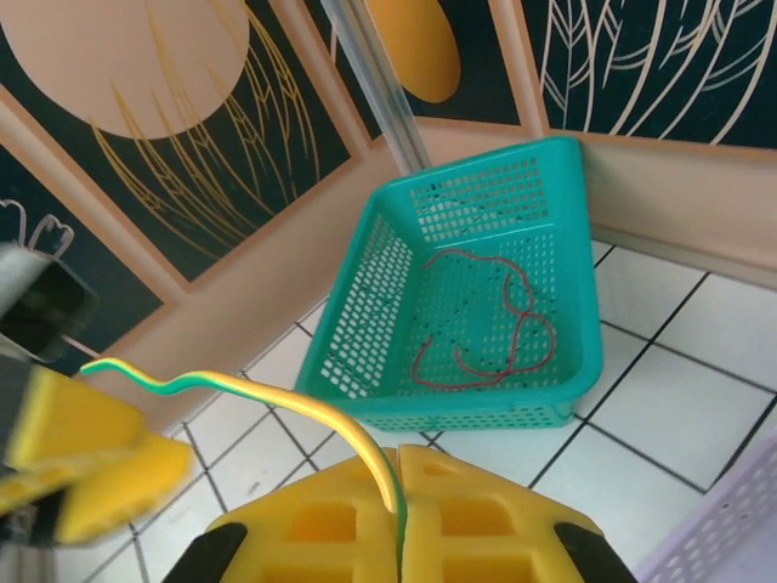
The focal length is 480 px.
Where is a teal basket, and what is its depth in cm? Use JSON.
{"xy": [511, 203], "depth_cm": 60.3}
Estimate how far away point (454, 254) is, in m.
0.639
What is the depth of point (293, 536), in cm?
6.5
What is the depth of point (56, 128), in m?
0.529
